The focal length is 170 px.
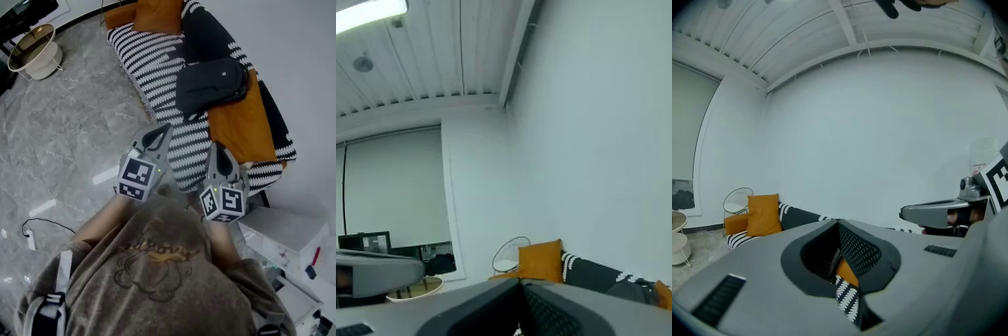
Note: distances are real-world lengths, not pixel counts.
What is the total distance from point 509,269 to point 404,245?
156.0 centimetres

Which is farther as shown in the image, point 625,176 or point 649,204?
point 625,176

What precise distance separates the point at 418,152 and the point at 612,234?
8.651 ft

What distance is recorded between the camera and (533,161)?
1.829 meters

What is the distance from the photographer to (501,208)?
7.227 feet

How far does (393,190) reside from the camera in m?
2.279

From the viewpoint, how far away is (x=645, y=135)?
0.557 m

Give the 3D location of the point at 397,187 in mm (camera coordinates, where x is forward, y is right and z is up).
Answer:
(2298, -1596, -238)

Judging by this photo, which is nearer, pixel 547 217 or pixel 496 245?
pixel 547 217

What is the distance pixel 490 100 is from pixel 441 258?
97.75 inches

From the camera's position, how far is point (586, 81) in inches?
35.62

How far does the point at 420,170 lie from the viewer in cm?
240.4

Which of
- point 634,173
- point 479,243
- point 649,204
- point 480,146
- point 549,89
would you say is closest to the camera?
point 649,204

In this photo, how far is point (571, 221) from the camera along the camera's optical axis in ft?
3.728

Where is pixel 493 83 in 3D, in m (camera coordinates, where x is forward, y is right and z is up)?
(2.452, -0.162, 1.272)

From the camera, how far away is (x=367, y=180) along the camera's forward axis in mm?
2272

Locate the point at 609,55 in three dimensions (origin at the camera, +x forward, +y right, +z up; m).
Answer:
(0.692, 0.511, 0.591)

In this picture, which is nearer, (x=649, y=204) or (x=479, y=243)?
(x=649, y=204)

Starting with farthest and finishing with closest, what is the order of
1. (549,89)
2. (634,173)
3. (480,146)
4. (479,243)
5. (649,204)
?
(480,146) > (479,243) > (549,89) > (634,173) > (649,204)

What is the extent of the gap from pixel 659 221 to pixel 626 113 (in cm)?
49.1

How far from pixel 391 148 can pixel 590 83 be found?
276.0 cm

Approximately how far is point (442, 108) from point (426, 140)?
53.2 centimetres

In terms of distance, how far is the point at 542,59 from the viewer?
4.769 ft
